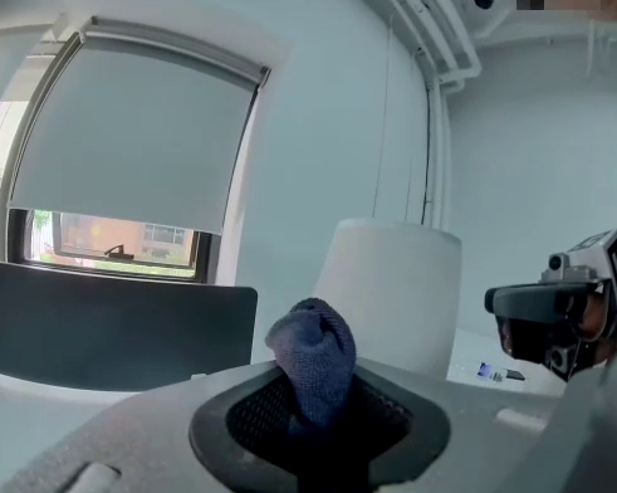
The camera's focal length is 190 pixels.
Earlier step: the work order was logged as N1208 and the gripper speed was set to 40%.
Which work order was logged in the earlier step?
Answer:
N1208
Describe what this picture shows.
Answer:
A dark blue cloth is held up in a black gripper in a pale room, with a white tapered cylinder behind it and a window with a partly lowered blind on the left.
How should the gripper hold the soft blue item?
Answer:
Pinch a fold firmly.
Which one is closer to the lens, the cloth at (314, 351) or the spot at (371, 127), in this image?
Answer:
That's the cloth at (314, 351).
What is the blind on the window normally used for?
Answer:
It is used to block or soften the light coming in through the window.
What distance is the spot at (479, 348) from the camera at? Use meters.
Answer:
The camera is 0.64 m from the spot at (479, 348).
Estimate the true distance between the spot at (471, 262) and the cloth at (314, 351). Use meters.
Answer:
Around 1.38 m, point to point.
